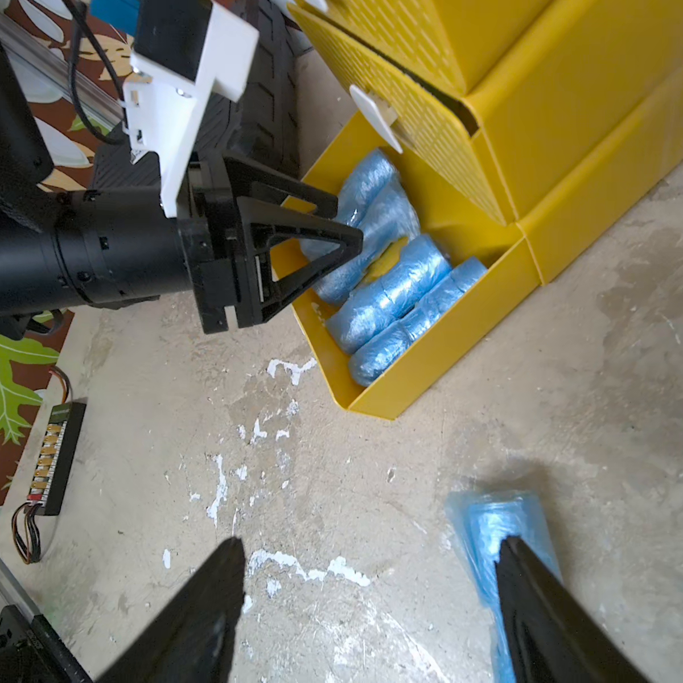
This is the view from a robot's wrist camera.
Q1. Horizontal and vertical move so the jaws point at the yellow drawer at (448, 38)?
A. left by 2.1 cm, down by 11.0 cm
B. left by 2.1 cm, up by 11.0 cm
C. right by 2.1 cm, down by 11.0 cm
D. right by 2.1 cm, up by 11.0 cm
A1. D. right by 2.1 cm, up by 11.0 cm

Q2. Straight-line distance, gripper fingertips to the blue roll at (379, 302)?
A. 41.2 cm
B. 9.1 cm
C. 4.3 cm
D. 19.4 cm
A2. D. 19.4 cm

